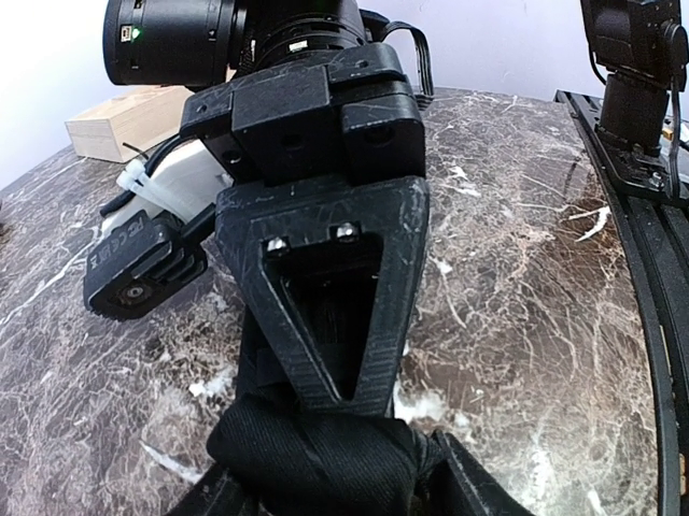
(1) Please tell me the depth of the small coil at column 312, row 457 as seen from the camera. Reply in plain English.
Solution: The camera sees the small coil at column 312, row 457 at a depth of 7.1 centimeters.
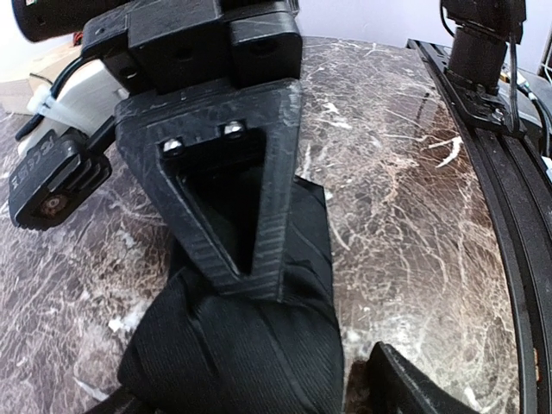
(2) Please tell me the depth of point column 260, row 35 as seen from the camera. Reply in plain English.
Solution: The camera sees point column 260, row 35 at a depth of 6.9 centimeters.
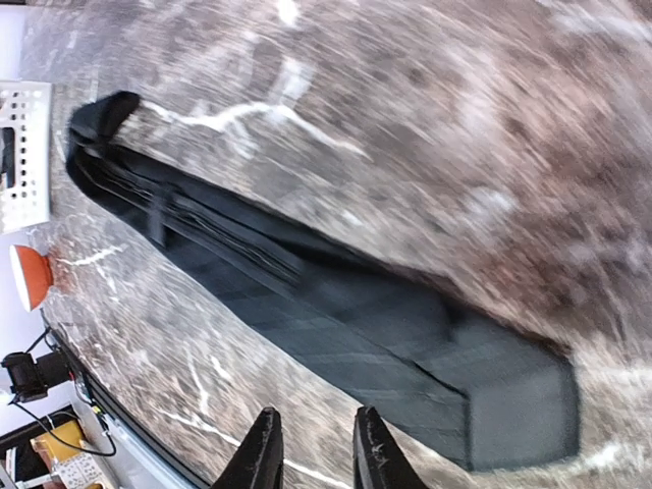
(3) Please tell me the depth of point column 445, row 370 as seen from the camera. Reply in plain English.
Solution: The camera sees point column 445, row 370 at a depth of 13.0 centimeters.
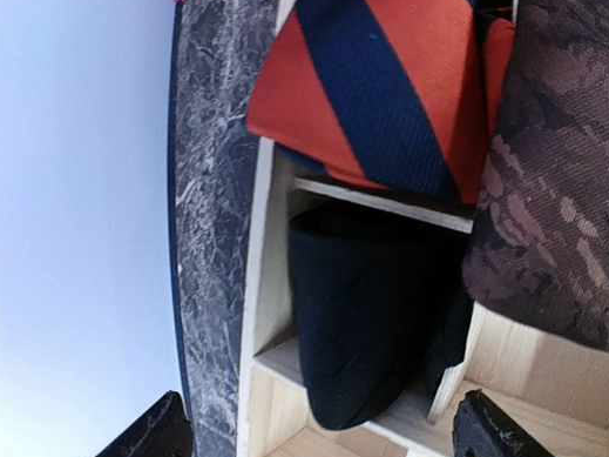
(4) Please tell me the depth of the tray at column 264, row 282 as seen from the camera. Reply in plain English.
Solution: The camera sees the tray at column 264, row 282 at a depth of 15.1 centimeters.
